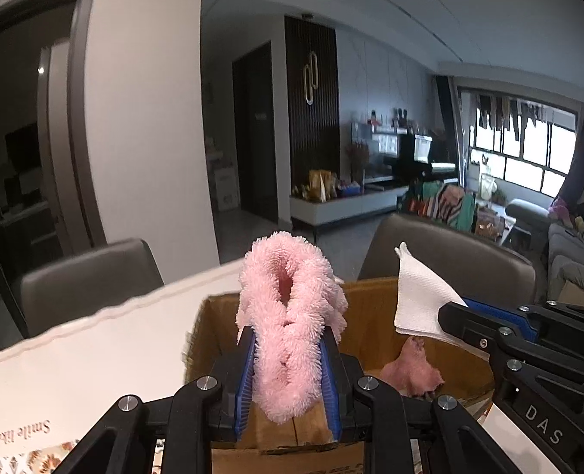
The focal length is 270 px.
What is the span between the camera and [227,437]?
5.8 centimetres

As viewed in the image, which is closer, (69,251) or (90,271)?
(90,271)

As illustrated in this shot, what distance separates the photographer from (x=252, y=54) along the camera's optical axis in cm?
253.6

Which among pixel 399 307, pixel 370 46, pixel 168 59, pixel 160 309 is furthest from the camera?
pixel 370 46

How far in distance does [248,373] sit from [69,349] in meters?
0.47

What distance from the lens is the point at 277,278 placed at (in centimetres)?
11.5

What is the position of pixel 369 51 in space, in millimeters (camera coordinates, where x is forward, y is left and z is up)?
(2663, -984, 2397)

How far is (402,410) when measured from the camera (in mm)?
57

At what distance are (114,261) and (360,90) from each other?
10.382 ft

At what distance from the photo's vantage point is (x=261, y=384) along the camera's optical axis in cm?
9.1

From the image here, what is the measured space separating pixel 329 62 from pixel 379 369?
294.7cm

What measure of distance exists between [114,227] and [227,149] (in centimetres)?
270.3

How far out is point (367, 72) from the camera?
9.002 feet

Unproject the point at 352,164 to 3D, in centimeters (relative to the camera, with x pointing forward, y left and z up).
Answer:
(284.6, -67.5, 81.6)

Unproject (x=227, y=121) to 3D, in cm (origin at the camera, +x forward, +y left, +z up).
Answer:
(335.0, 87.3, 161.0)

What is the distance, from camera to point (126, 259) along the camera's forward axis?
489 mm

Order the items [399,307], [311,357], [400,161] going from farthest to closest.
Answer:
1. [400,161]
2. [399,307]
3. [311,357]

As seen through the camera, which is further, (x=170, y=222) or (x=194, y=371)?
(x=170, y=222)

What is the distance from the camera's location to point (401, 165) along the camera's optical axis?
135.12 inches

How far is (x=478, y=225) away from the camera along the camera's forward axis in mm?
1624

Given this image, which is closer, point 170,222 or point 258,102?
point 170,222

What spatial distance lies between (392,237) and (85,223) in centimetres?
132.5

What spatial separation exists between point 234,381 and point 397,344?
0.26 m
